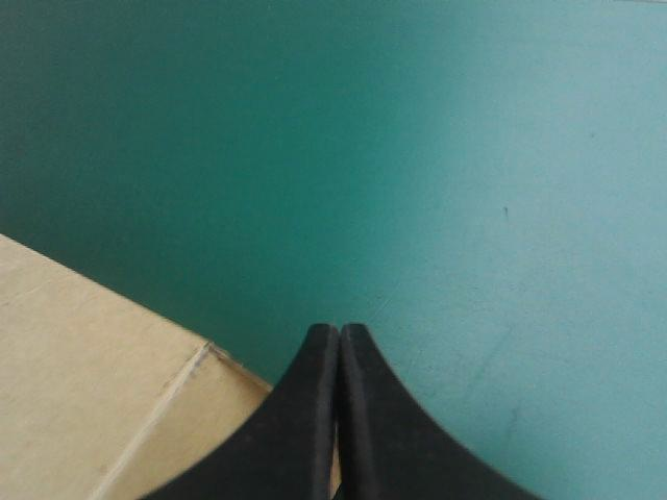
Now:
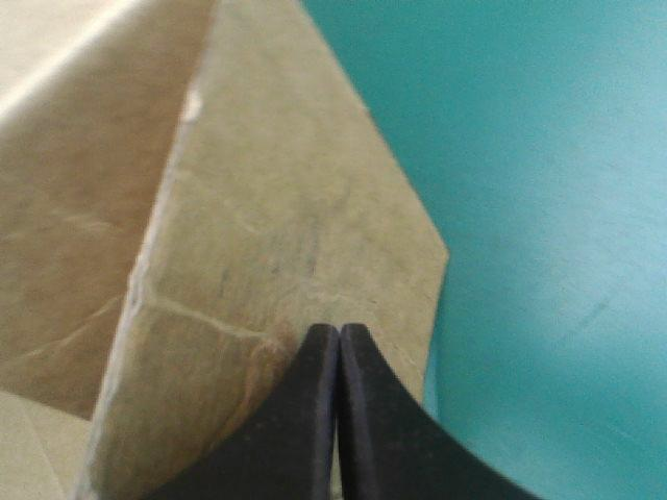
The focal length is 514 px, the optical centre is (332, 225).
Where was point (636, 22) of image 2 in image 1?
[392, 274]
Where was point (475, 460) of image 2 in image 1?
on the gripper
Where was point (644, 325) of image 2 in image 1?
hidden
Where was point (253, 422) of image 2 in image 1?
on the gripper
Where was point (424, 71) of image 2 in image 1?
[278, 309]
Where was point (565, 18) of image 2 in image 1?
[355, 273]
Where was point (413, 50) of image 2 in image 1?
[268, 296]
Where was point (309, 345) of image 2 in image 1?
on the gripper
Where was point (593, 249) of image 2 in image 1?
hidden
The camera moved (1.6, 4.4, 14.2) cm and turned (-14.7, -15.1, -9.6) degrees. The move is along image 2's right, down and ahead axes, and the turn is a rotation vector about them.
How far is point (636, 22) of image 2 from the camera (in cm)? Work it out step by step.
In image 1: (392, 274)
Lens distortion: small
Without the rotation = (392, 274) rotated by (14.7, 15.1, 9.6) degrees = (540, 162)
Disparity in y = 162 − 22 = 140 px
Pixels from centre = 162 − 225 = -63 px
Depth = (focal length × move down − pixels from centre × move ahead) ÷ disparity = (514 × 4.4 − (-63) × 14.2) ÷ 140 = (2261.6 − (-894.6)) ÷ 140 = 3156.2 ÷ 140 = 22.5 cm
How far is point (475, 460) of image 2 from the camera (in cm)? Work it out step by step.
In image 1: it moves with the camera, so can't triangulate
Depth ≈ 6.9 cm
